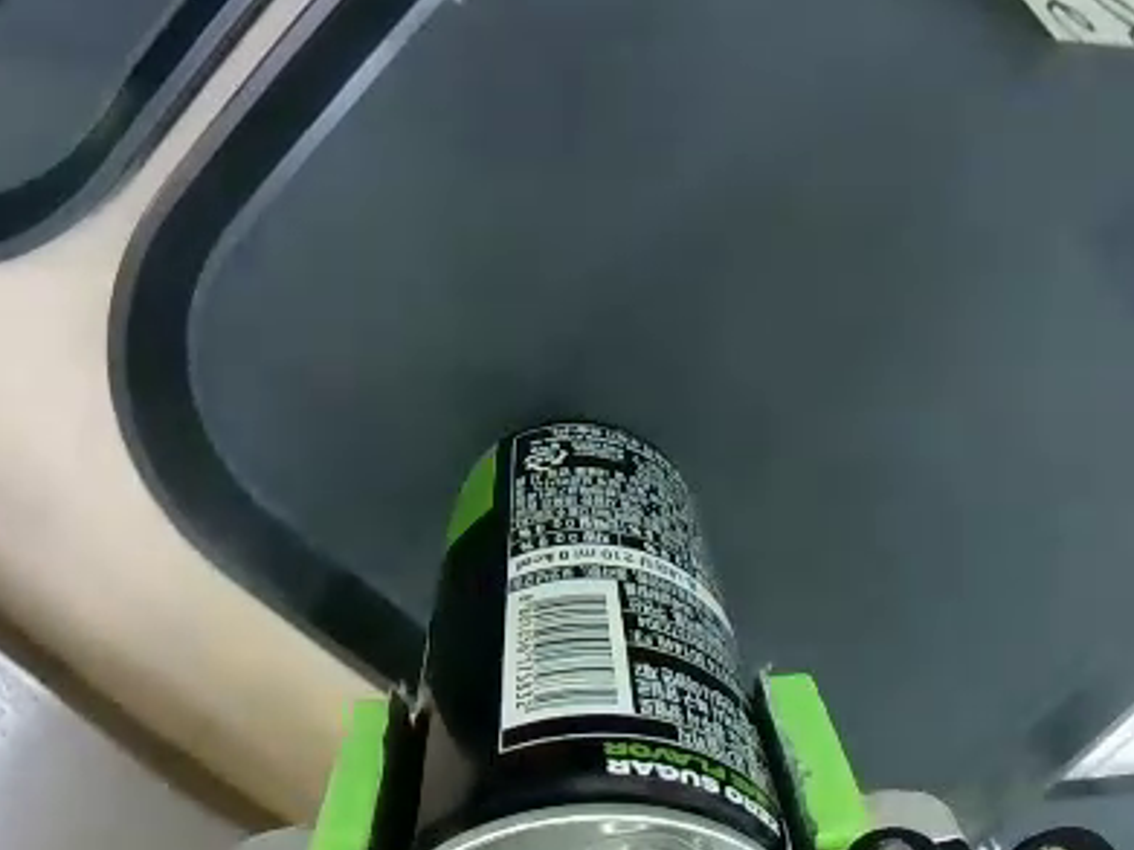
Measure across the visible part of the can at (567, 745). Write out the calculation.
Physical size ~ 4.2 cm
Endpoints: (427, 727), (769, 773)
Size in pixels = sqrt((769 - 427)**2 + (773 - 727)**2) = 345 px
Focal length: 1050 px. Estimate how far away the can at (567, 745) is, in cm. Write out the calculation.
Distance = focal length * physical size / size in pixels = 1050 * 4.2 / 345 = 12.8 cm
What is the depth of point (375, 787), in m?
0.119
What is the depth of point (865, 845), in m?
0.102
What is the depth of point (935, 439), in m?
0.231
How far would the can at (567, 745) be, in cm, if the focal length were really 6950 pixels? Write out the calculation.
Distance = focal length * physical size / size in pixels = 6950 * 4.2 / 345 = 84.6 cm
